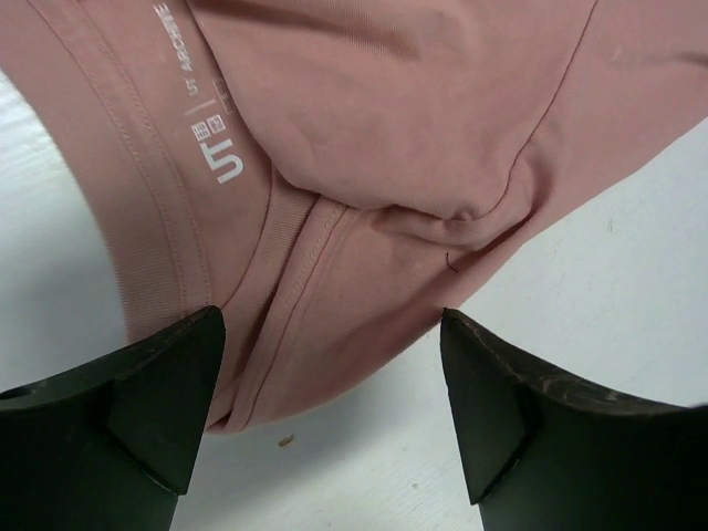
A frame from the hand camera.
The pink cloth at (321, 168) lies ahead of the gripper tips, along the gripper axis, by 3.1 cm.
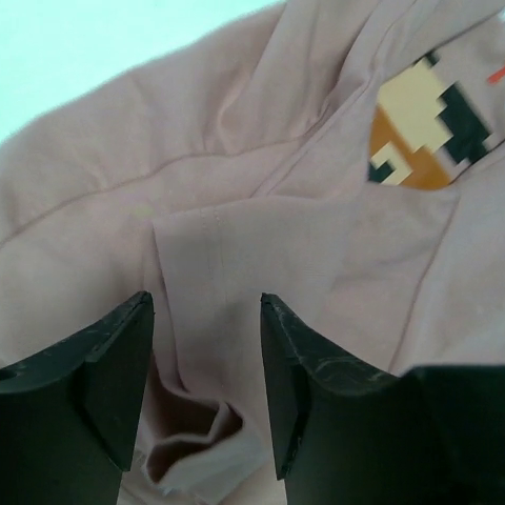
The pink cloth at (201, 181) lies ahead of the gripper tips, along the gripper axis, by 5.6 cm.
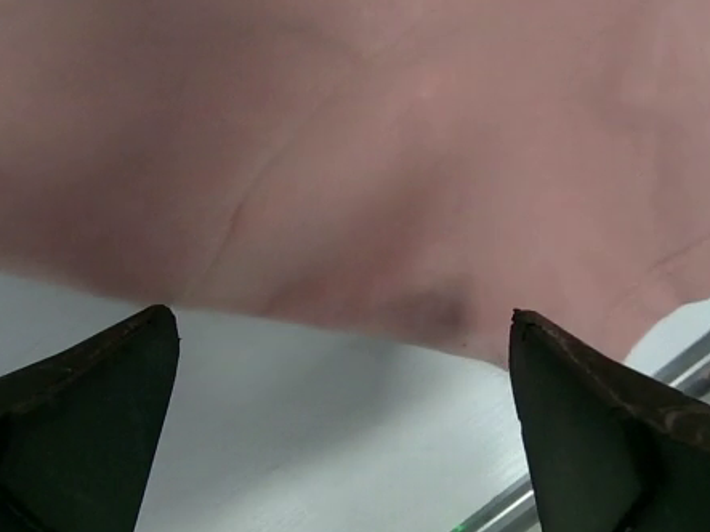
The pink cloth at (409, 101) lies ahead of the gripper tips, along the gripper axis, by 4.9 cm.
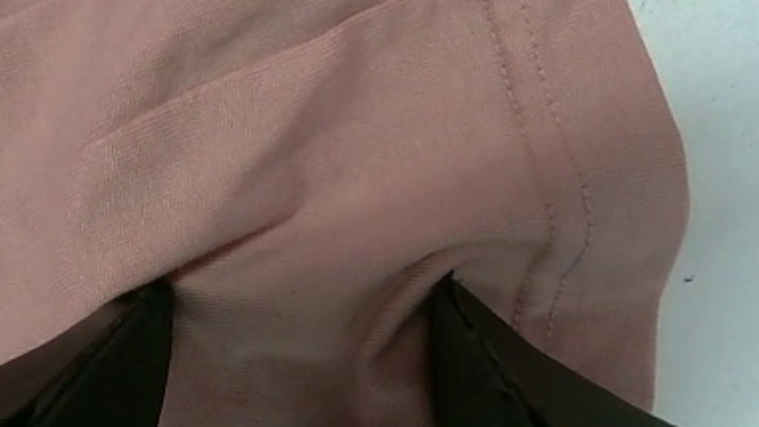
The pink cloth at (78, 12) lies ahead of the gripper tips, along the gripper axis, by 3.9 cm.
